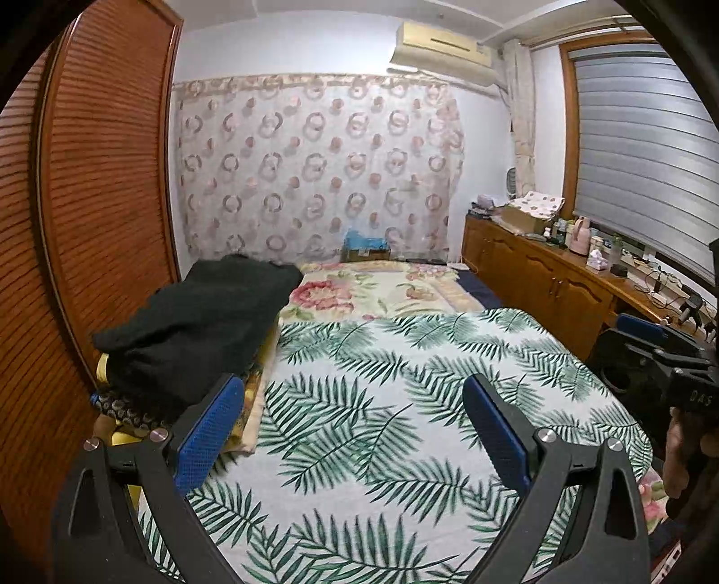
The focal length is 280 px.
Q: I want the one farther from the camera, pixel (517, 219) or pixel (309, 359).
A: pixel (517, 219)
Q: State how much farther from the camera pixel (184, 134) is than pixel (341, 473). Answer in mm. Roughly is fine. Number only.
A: 1263
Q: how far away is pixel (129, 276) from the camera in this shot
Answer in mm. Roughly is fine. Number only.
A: 725
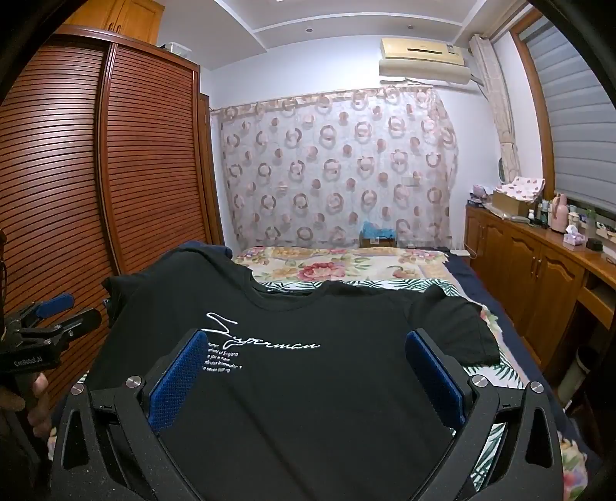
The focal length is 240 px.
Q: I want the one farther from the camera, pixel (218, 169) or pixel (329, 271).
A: pixel (218, 169)
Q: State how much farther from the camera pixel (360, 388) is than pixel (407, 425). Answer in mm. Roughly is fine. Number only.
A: 59
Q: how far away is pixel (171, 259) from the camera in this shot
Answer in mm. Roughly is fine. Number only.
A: 447
